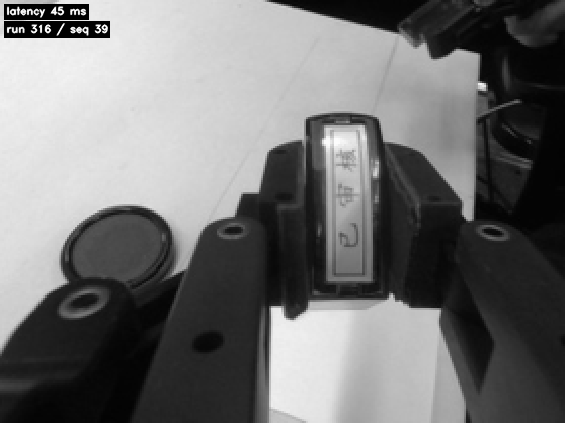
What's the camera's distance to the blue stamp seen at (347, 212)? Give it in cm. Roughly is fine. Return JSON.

{"answer_cm": 10}

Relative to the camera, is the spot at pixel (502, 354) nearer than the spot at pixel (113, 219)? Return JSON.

{"answer": true}

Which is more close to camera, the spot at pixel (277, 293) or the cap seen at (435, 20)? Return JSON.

{"answer": "spot at pixel (277, 293)"}

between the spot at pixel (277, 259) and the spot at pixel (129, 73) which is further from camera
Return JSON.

{"answer": "spot at pixel (129, 73)"}

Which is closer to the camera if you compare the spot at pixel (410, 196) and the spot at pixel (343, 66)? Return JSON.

{"answer": "spot at pixel (410, 196)"}

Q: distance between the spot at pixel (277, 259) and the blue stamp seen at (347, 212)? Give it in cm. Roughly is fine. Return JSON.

{"answer_cm": 2}

